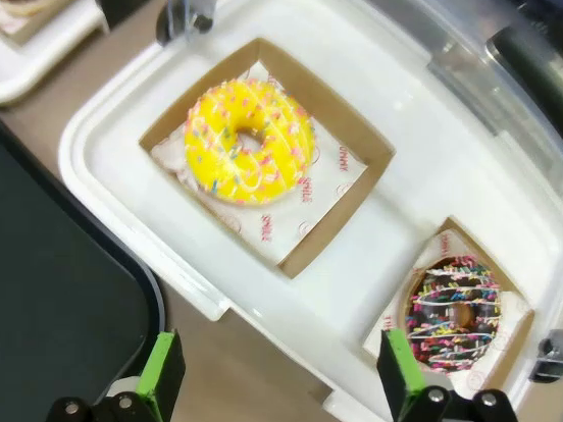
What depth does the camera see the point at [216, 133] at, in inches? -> 9.4in.
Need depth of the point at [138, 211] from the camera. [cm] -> 24.1cm.
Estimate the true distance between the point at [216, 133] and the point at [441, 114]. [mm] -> 188mm.
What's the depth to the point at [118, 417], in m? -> 0.080m.
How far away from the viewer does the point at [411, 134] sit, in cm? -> 28.2cm.
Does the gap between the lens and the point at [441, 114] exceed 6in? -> Yes.
